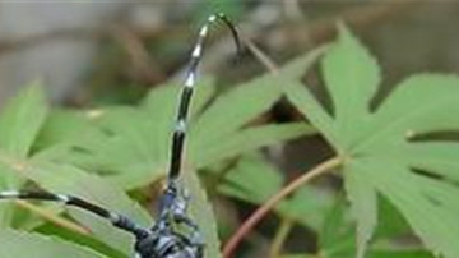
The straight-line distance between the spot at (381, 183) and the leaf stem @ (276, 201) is 0.02 metres.
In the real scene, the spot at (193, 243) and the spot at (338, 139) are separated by 0.05 metres, point to point.
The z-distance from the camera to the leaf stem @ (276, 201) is 0.32 metres.
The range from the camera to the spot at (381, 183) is 0.32 metres.
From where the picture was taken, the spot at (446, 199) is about 0.32 metres away.
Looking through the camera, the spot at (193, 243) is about 0.29 metres away.
